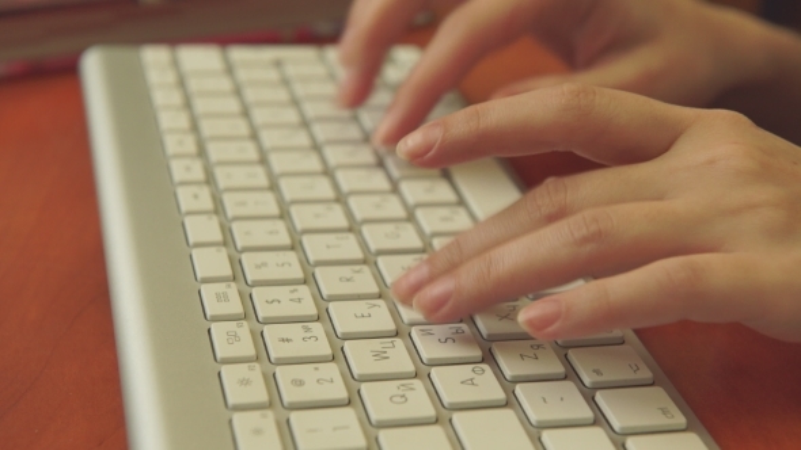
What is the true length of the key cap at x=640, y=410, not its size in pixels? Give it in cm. about 1.6 centimetres
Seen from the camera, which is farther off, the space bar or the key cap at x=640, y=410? the space bar
